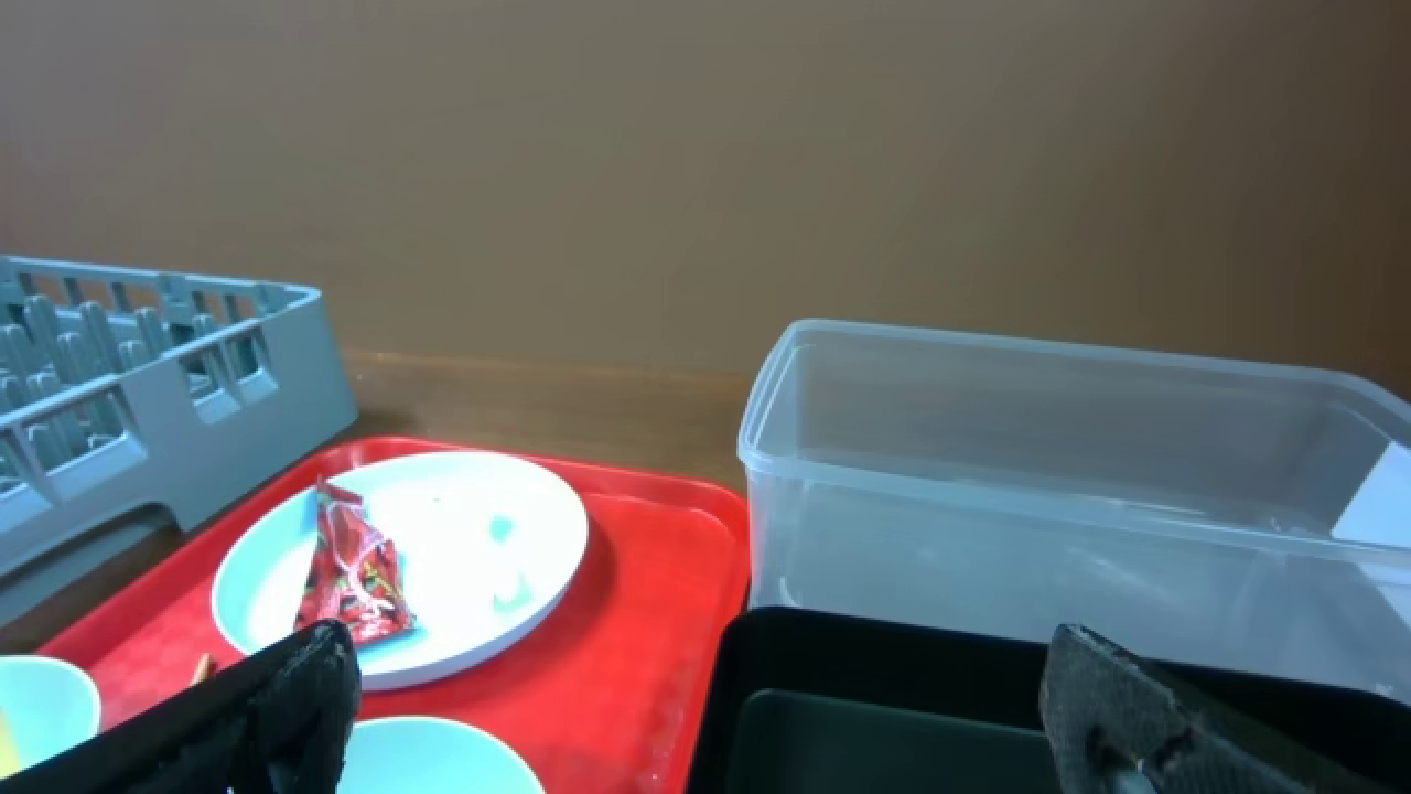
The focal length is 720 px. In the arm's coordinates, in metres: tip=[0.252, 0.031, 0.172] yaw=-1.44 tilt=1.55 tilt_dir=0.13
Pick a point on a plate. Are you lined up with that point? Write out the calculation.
Plate: pixel (477, 550)
Going straight down, the gripper lands: below the picture
Error right in the picture ≈ -0.121 m
Error up in the picture ≈ 0.251 m
Picture right, in the arm's axes = (cos(yaw), sin(yaw)) = (cos(-1.44), sin(-1.44)) = (0.130, -0.991)
Picture up, in the arm's axes = (-sin(yaw), cos(yaw)) = (0.991, 0.130)
Move = error right * picture right + error up * picture up = -0.121 * (0.130, -0.991) + 0.251 * (0.991, 0.130) = (0.233, 0.153) m
Goal = tip + move = (0.252, 0.031) + (0.233, 0.153) = (0.485, 0.184) m
Distance to move = sqrt(0.233^2 + 0.153^2) = 0.279 m
Lined up (within 0.02 m)? 0.279 >= 0.02, so no
